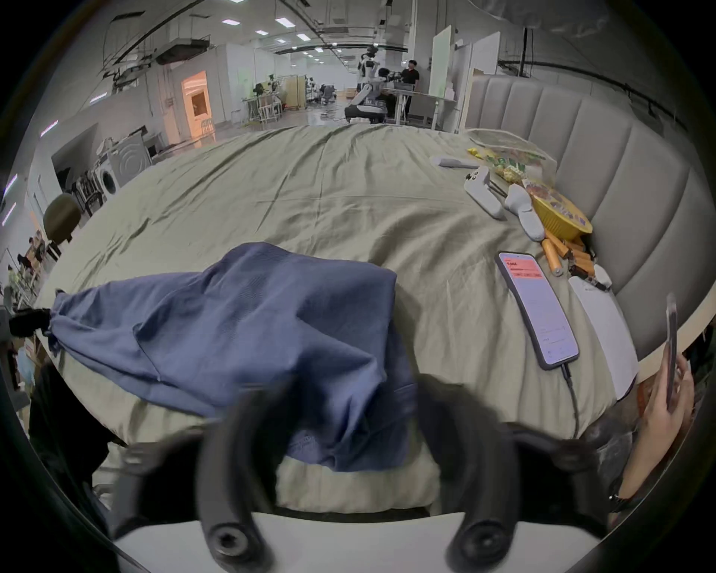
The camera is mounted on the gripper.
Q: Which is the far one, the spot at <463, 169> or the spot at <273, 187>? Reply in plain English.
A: Between the spot at <463, 169> and the spot at <273, 187>, the more distant from the lens is the spot at <463, 169>.
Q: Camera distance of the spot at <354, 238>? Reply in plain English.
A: Measured from the camera, the spot at <354, 238> is 0.248 meters away.
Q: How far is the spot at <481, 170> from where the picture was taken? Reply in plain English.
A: The camera depth at the spot at <481, 170> is 0.326 meters.
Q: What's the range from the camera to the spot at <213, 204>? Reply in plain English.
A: In camera coordinates, the spot at <213, 204> has a depth of 0.304 meters.
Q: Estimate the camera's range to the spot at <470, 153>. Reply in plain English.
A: The spot at <470, 153> appears at a camera distance of 0.553 meters.
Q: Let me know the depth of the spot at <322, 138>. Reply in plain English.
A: From where the picture was taken, the spot at <322, 138> is about 0.559 meters away.
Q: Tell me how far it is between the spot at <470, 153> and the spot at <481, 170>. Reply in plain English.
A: The distance separating the spot at <470, 153> and the spot at <481, 170> is roughly 0.346 meters.
